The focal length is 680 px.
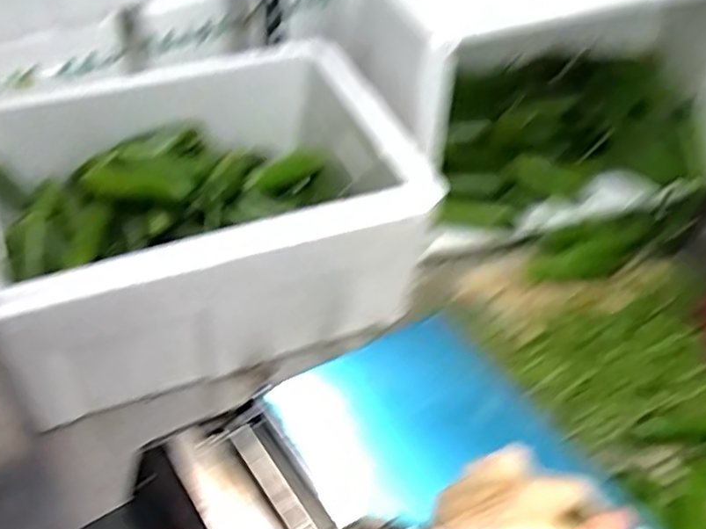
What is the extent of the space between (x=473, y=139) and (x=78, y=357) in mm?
558

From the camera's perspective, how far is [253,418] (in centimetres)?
50.2

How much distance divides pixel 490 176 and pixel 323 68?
26.5 centimetres

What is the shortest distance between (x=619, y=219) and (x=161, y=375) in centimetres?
60.3

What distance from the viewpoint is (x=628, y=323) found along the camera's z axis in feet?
2.89

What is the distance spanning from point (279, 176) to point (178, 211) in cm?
14.3

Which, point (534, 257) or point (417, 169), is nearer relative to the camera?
point (417, 169)

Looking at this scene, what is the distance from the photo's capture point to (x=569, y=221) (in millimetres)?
916

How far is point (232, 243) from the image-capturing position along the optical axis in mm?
611

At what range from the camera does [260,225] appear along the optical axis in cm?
62.4

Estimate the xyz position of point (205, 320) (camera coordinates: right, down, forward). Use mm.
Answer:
(-146, 55, 656)

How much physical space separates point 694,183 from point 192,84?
0.62m

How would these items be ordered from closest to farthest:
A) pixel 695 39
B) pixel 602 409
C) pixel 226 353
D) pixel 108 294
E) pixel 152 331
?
pixel 108 294
pixel 152 331
pixel 226 353
pixel 602 409
pixel 695 39

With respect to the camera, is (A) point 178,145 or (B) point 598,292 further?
(B) point 598,292

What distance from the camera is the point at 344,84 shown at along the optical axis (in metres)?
0.78

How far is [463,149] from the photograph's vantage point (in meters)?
0.91

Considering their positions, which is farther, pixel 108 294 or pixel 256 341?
pixel 256 341

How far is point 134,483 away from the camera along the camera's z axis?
0.49m

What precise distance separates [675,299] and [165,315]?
2.041ft

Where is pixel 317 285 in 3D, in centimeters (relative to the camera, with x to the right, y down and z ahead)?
(-3.7, 2.2, 69.4)

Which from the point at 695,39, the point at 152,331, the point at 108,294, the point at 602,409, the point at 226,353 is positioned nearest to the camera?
the point at 108,294

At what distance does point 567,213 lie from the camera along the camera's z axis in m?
0.92

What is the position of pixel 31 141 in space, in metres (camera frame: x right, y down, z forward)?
(-0.361, -0.137, 0.756)
